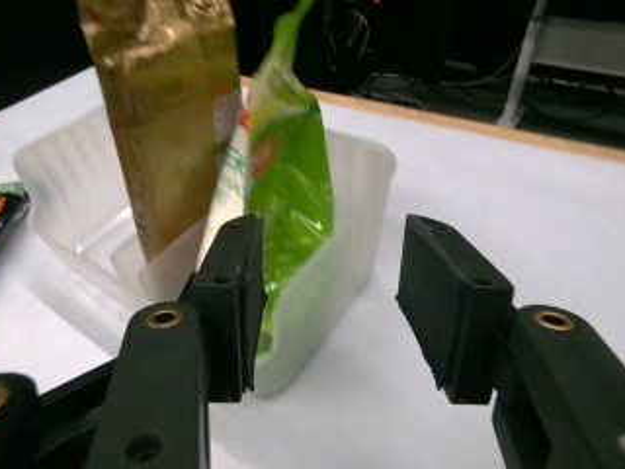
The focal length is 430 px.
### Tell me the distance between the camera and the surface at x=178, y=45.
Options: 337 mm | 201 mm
201 mm

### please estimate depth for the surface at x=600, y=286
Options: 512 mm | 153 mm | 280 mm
280 mm

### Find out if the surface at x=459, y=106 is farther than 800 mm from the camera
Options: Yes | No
Yes

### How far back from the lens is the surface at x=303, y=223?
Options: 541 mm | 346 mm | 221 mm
221 mm

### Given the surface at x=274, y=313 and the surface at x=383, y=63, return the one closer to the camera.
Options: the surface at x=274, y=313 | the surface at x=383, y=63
the surface at x=274, y=313

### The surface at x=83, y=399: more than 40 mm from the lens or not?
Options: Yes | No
Yes

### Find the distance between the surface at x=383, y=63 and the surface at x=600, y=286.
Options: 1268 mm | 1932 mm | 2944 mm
1932 mm

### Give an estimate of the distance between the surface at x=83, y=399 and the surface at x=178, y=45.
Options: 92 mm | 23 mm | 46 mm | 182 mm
182 mm

